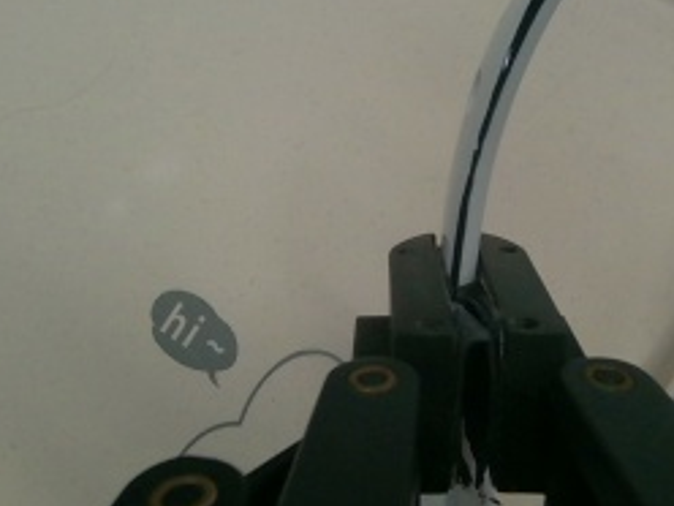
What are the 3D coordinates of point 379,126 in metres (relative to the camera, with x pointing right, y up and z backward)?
(0.014, 0.040, -0.187)

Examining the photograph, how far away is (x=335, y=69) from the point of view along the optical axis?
19.8cm

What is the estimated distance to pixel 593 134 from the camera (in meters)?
0.17

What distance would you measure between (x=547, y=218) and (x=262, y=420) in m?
0.10

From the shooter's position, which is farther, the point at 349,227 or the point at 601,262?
the point at 349,227

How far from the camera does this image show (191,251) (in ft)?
0.62

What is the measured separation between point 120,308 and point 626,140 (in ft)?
0.53

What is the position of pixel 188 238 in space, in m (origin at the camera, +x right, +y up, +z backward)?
(-0.045, 0.005, -0.191)

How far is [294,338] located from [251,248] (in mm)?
32

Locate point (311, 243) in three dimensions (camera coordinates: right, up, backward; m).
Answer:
(-0.007, 0.003, -0.180)

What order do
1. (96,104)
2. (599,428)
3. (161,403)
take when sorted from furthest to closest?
(96,104)
(161,403)
(599,428)

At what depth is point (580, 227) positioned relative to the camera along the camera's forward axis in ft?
0.53

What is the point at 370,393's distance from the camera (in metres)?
0.07

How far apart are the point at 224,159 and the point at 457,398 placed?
0.458 ft

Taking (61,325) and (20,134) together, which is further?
(20,134)

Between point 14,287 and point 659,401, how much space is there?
194mm

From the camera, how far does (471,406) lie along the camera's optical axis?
8.4 cm

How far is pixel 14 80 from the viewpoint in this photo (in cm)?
22.7

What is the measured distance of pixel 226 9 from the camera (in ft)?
0.71

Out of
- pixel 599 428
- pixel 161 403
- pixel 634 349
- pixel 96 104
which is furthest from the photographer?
pixel 96 104

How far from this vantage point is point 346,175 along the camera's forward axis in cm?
18.5

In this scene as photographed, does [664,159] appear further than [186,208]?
No
